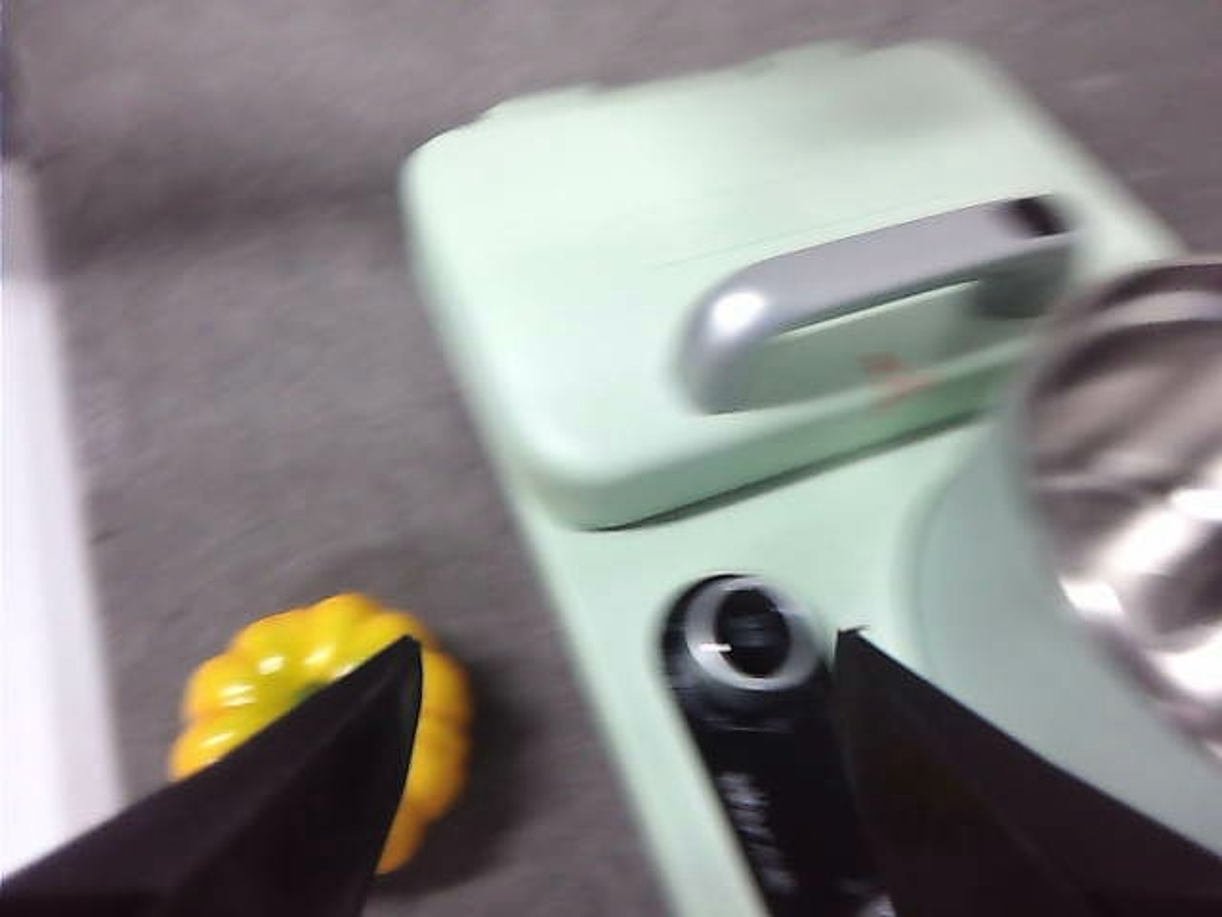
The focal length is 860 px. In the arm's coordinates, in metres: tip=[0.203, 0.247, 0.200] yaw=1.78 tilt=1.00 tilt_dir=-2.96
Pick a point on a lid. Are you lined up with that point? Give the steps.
Lid: pixel (587, 224)
Where the gripper would land, going straight down: (595, 892)
Gap right in the image ≈ -0.010 m
Gap up in the image ≈ 0.190 m
Image right, in the arm's axes = (cos(yaw), sin(yaw)) = (cos(1.78), sin(1.78)) = (-0.208, 0.978)
Image up, in the arm's axes = (-sin(yaw), cos(yaw)) = (-0.978, -0.208)
Move = gap right × image right + gap up × image up = -0.010 × (-0.208, 0.978) + 0.190 × (-0.978, -0.208) = (-0.184, -0.049) m
Target = tip + move = (0.203, 0.247) + (-0.184, -0.049) = (0.019, 0.198) m
Length of the move = √((-0.184)² + (-0.049)²) = 0.190 m
Lined up (within 0.02 m)? 0.190 ≥ 0.02, so no
